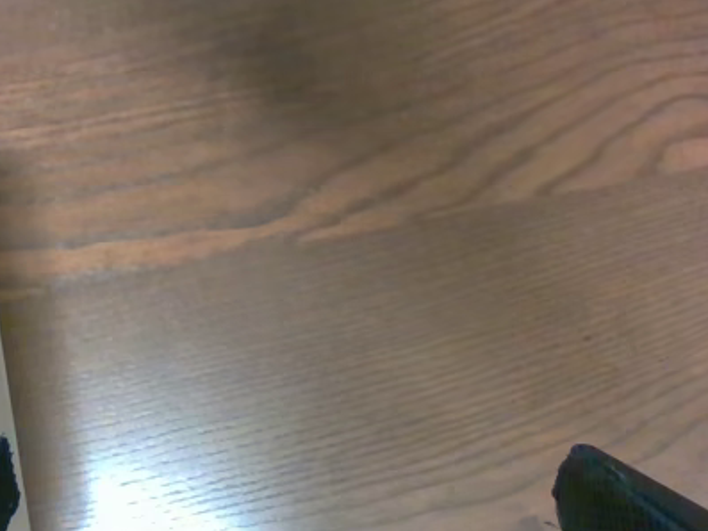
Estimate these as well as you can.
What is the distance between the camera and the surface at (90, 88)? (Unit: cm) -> 29.7
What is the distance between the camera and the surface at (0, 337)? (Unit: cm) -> 28.2
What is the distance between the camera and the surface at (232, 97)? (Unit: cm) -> 31.5
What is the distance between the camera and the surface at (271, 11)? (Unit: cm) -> 32.2
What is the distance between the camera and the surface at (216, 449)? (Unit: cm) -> 30.5
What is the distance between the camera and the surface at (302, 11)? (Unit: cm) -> 32.6
